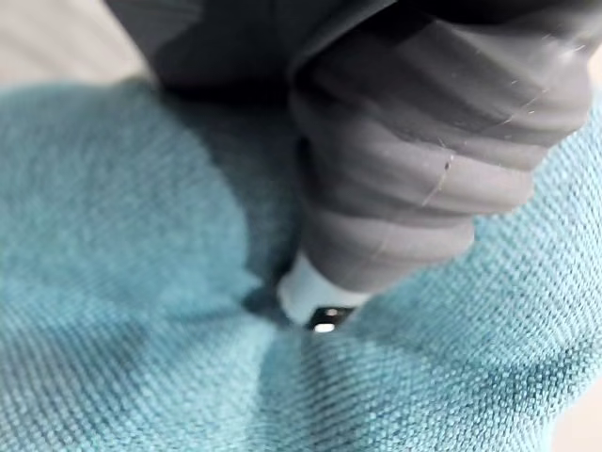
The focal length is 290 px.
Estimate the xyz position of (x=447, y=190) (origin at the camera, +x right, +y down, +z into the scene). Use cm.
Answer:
(2.9, -1.1, 6.1)

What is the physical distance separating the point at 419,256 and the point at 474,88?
3.5 centimetres

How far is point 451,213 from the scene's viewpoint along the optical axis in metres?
0.064

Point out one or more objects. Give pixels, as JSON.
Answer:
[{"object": "puckered blue cloth", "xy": [123, 283]}]

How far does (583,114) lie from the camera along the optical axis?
0.203ft

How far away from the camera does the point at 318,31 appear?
0.064 metres

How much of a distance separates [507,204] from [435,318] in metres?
0.039

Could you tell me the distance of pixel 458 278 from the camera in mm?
86

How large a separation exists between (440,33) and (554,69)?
2.4cm

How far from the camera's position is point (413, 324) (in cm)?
9.0

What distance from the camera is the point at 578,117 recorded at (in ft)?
0.202

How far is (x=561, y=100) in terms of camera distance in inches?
2.35

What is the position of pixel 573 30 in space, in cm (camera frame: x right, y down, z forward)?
(5.2, -4.2, 5.7)

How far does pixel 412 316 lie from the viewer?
90 millimetres
